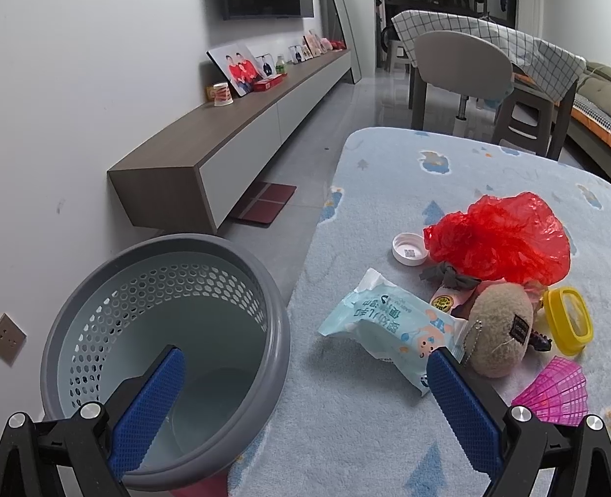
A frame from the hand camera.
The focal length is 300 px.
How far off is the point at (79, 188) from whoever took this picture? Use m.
That's 0.608 meters.
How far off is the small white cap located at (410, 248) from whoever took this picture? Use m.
That's 0.312 meters.
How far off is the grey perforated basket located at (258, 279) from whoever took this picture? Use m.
That's 0.262 meters.
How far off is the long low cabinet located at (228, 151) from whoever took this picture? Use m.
That's 0.755 meters.
